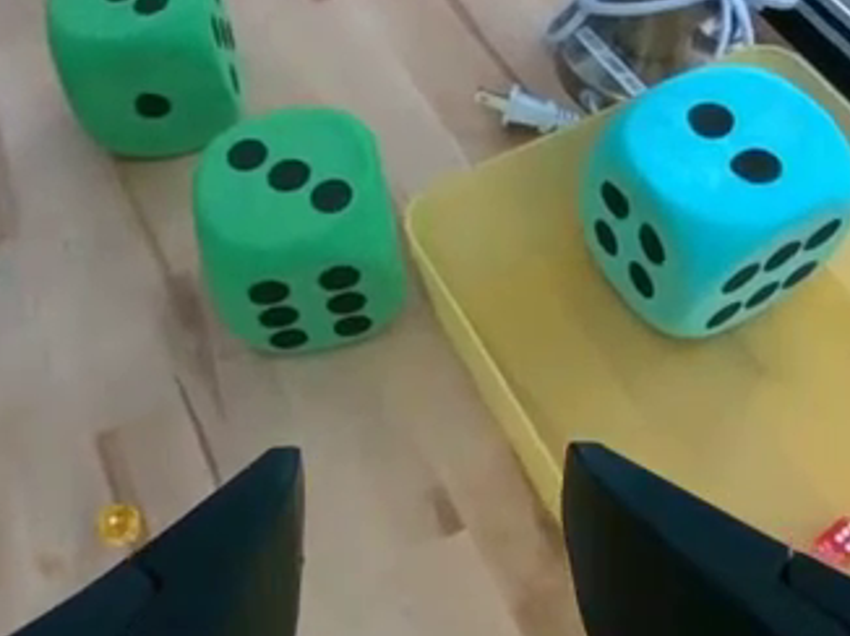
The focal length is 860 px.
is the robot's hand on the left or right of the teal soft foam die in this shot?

left

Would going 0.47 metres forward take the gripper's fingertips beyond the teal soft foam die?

yes

